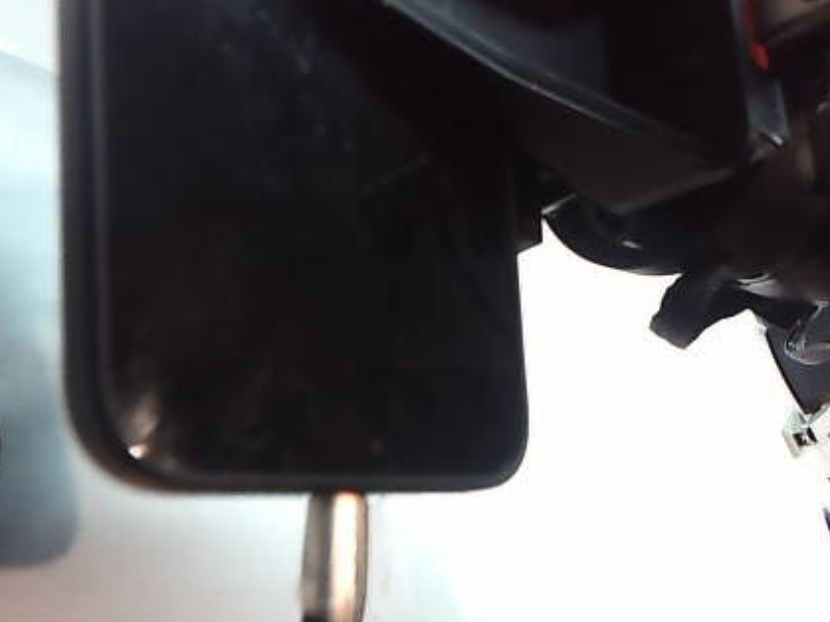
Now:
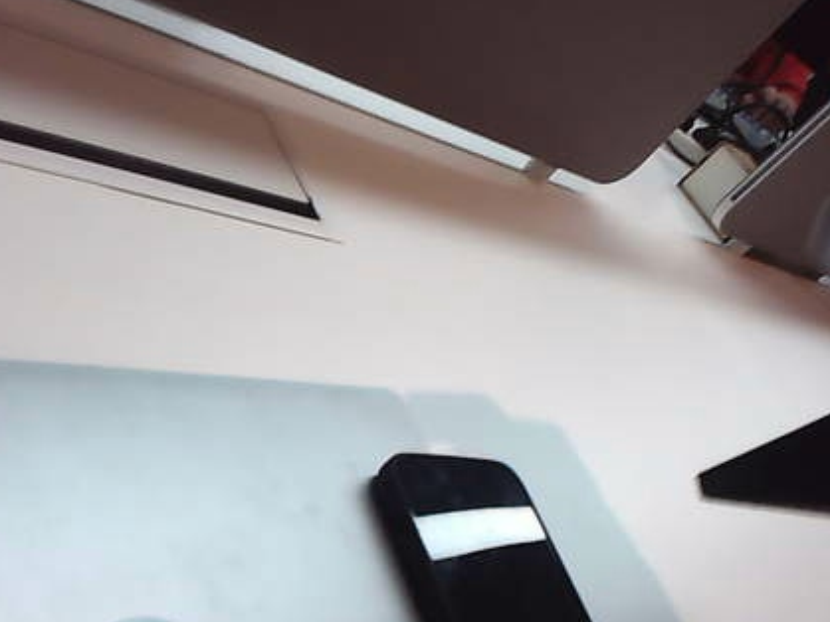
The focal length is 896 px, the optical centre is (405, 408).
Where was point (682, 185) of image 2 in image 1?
hidden
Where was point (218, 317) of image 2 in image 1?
hidden
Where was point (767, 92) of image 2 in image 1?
hidden
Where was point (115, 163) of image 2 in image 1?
out of view
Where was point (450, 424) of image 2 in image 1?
hidden
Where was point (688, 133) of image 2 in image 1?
hidden
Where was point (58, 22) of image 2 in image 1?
out of view
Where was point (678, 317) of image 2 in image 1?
hidden
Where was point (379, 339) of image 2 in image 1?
hidden
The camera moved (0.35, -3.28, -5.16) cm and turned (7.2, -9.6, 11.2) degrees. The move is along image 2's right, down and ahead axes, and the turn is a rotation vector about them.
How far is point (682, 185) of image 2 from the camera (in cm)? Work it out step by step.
In image 1: hidden, so can't triangulate
Depth ≈ 113.4 cm
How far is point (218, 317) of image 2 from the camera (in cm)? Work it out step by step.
In image 1: hidden, so can't triangulate
Depth ≈ 40.1 cm
